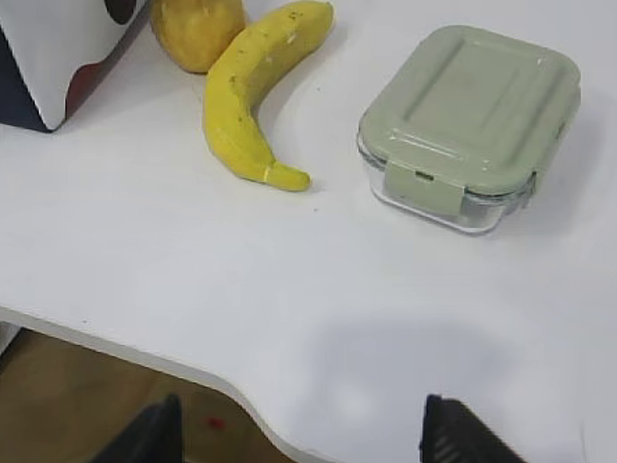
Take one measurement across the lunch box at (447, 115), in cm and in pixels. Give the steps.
True size ≈ 10.6 cm
Opposite edges: (386, 85), (548, 166)
Apparent size = √((548 - 386)² + (166 - 85)²) = 181 px
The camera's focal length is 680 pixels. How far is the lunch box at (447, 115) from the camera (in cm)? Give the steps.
Depth = focal length × true size / apparent size = 680 × 10.6 / 181 = 39.8 cm
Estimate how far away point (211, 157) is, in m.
0.45
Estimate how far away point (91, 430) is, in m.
1.23
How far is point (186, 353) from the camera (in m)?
0.36
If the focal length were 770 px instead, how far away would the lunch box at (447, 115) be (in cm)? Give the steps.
Depth = focal length × true size / apparent size = 770 × 10.6 / 181 = 45.1 cm
